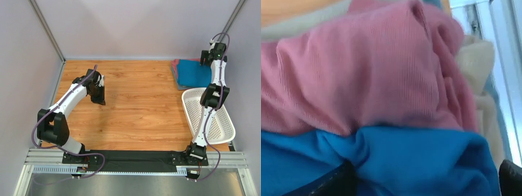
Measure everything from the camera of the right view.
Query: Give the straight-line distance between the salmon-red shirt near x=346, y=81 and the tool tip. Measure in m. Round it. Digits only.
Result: 0.06
